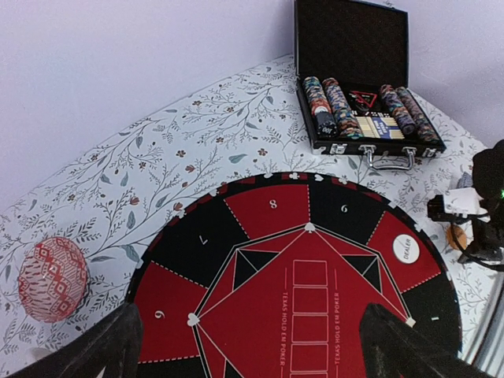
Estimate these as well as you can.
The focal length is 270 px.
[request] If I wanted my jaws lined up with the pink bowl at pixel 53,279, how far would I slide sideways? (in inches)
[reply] 11.1 in left, roughly.
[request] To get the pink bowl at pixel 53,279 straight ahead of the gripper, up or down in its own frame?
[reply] It's down in the gripper's frame.
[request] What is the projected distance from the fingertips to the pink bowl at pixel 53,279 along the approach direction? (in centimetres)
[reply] 14.7 cm from the fingertips.
